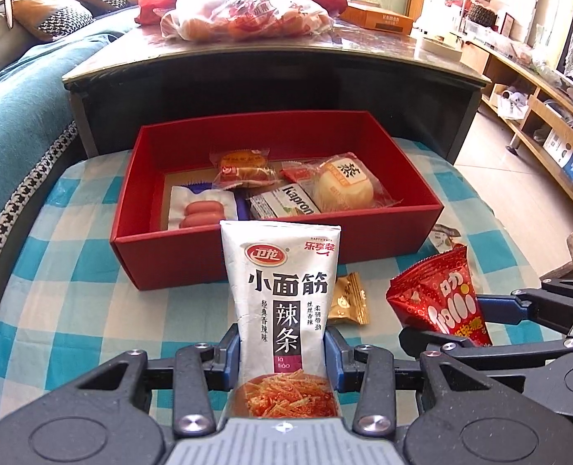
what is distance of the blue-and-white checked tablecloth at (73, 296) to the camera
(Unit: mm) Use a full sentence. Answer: Relative to the camera, the blue-and-white checked tablecloth at (73, 296) sits at a depth of 235mm.
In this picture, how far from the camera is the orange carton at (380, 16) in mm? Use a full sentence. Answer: The distance from the camera to the orange carton at (380, 16) is 519mm.
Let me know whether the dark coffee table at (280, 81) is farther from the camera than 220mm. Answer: Yes.
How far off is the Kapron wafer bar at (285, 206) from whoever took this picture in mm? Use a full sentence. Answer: Seen from the camera, the Kapron wafer bar at (285, 206) lies at a depth of 304mm.
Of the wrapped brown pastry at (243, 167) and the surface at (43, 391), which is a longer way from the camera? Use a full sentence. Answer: Between the wrapped brown pastry at (243, 167) and the surface at (43, 391), the one lying at greater depth is the wrapped brown pastry at (243, 167).
